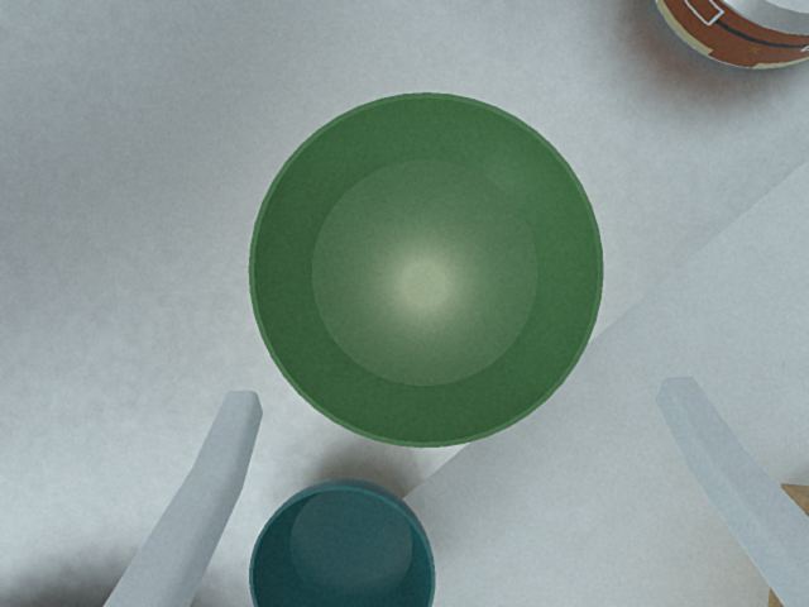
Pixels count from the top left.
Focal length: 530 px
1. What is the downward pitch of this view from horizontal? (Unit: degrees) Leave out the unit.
87
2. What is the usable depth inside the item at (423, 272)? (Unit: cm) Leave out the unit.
2.1
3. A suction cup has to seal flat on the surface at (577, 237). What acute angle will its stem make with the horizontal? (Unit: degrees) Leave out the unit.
35
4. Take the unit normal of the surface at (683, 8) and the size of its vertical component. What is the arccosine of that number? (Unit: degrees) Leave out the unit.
90
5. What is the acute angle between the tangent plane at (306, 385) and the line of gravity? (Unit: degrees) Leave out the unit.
31
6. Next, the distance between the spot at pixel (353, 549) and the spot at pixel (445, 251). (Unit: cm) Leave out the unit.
11.9
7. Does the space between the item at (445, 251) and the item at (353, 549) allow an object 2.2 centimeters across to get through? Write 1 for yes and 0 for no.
0
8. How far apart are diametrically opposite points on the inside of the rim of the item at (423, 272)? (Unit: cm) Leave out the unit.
11.7
